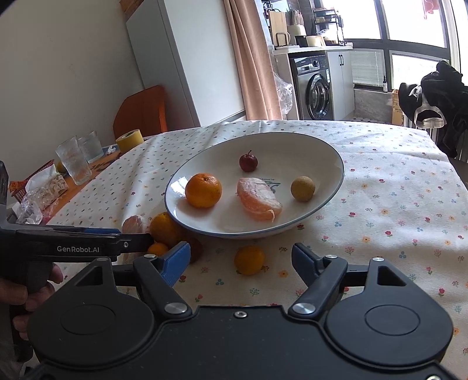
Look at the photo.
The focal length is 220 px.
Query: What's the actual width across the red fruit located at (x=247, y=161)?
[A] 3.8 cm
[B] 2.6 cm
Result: [B]
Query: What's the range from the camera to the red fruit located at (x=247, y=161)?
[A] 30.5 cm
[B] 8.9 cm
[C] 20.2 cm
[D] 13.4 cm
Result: [A]
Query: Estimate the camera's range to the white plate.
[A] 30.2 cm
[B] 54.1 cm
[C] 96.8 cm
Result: [A]
